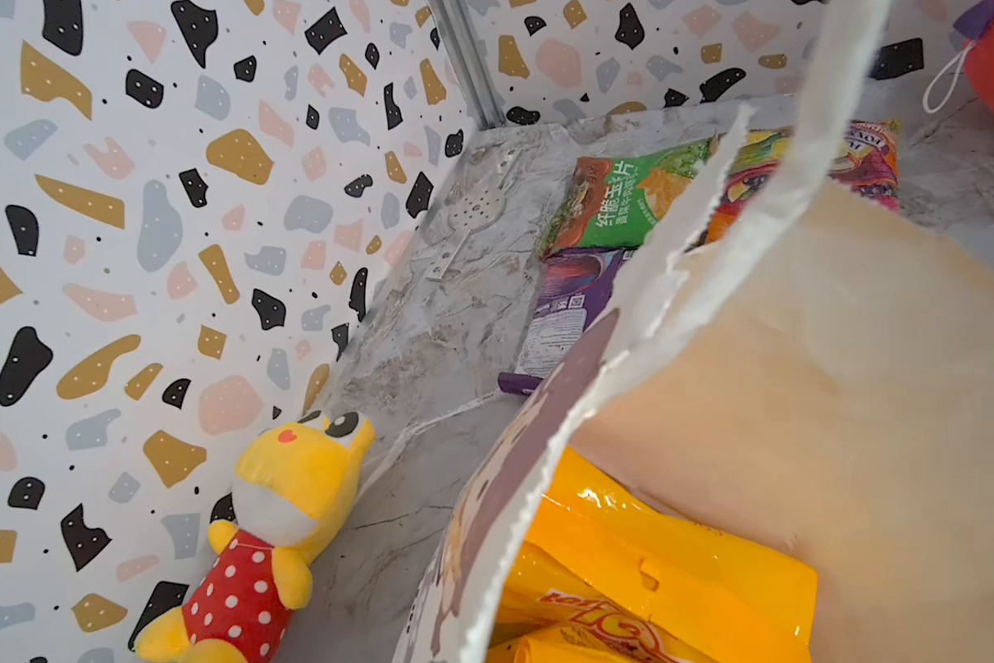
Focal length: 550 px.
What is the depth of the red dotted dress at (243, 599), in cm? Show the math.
Real span ≈ 6.6 cm
Edges: (203, 580), (287, 621)
Apparent span = √((287 − 203)² + (621 − 580)²) = 93 px
Distance from the camera = focal length × real span ÷ apparent span = 550 × 6.6 ÷ 93 = 39.0 cm
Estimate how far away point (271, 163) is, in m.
0.511
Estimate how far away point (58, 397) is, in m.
0.394
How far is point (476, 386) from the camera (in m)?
0.478
